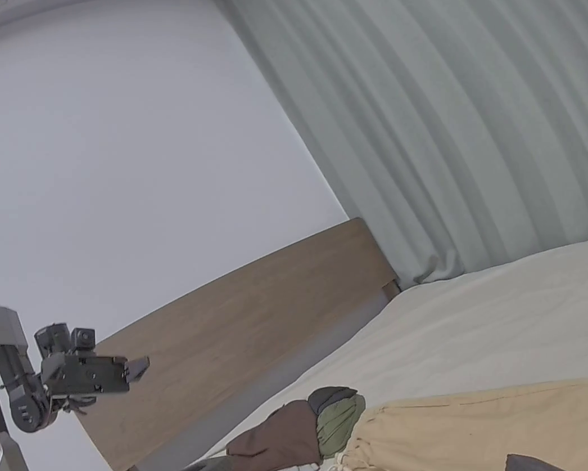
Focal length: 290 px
Along the camera's viewing axis, the spot at (258, 310) is 1.15 metres out.
Between the spot at (385, 117) and the spot at (281, 246), the distance is 0.76 metres.
Comparing how far the spot at (385, 117) and the spot at (534, 336) are from the camera, the nearer is the spot at (534, 336).
Relative to the camera, the spot at (116, 412) sits at a depth of 0.80 metres.
In this image, the depth of the spot at (249, 194) is roughly 1.43 metres.
The image puts the spot at (281, 246) at a depth of 1.39 metres.
